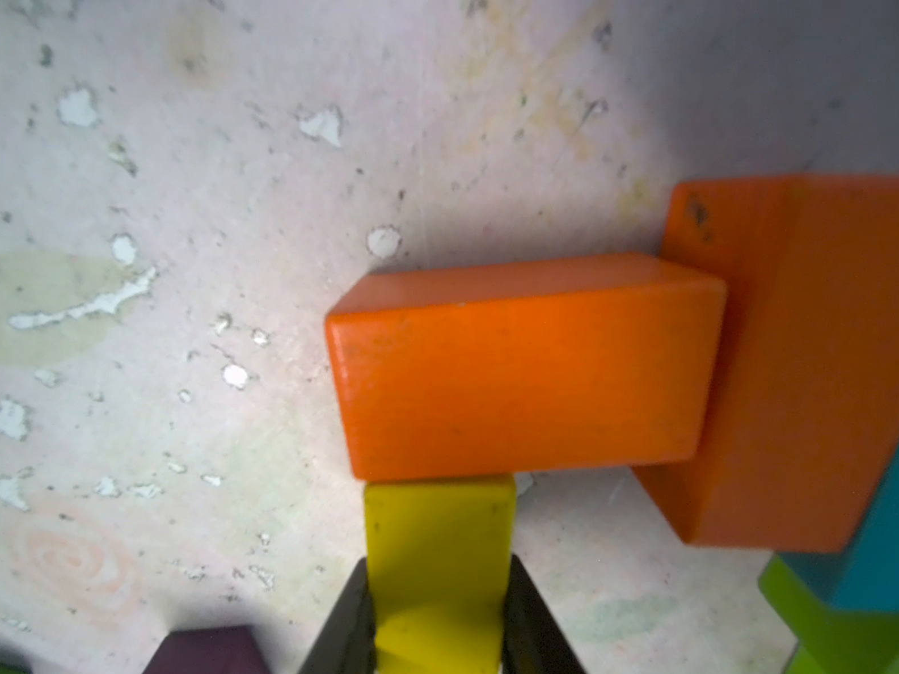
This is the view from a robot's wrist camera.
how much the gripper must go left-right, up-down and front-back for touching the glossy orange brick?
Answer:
right by 1 centimetre, up by 6 centimetres, back by 1 centimetre
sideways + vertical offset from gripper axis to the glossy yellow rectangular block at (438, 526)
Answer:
right by 0 centimetres, up by 3 centimetres
